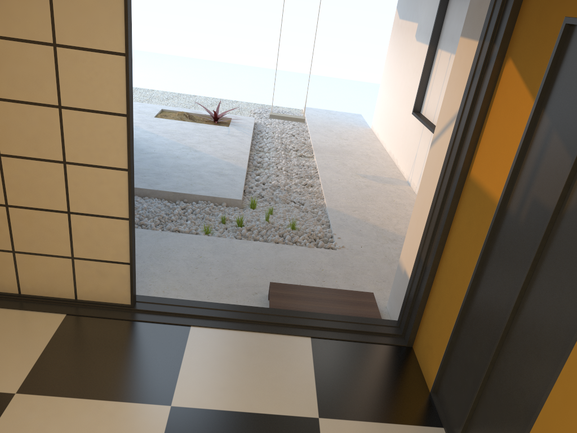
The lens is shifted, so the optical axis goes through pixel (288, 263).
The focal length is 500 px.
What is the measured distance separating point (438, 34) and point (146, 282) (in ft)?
13.5

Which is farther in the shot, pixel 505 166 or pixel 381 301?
pixel 381 301

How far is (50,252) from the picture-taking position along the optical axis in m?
2.60

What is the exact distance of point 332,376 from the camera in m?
2.51

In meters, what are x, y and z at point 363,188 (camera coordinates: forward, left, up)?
(5.52, -0.83, 0.83)

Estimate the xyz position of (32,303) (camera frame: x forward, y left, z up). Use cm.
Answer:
(270, 139, -22)

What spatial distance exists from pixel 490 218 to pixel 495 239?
9 cm

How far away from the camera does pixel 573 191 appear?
1579mm

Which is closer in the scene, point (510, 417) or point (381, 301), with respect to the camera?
point (510, 417)

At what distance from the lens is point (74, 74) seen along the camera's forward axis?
218 cm

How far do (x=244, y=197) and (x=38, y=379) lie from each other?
2972 millimetres

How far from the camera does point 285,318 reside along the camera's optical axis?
113 inches

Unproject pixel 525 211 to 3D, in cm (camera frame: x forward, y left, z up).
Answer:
(185, -88, 19)

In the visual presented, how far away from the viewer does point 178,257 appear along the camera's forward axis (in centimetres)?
362

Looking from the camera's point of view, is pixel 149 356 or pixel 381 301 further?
pixel 381 301

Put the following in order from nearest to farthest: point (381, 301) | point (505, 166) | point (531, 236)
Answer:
point (531, 236), point (505, 166), point (381, 301)

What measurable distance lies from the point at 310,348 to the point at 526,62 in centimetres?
166

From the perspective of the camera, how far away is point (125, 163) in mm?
2382

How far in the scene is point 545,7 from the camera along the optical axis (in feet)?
5.96

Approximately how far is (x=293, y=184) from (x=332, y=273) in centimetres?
192

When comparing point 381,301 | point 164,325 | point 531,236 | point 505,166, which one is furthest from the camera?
point 381,301

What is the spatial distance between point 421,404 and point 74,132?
2091 mm

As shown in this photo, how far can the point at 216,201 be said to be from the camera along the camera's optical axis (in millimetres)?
4600
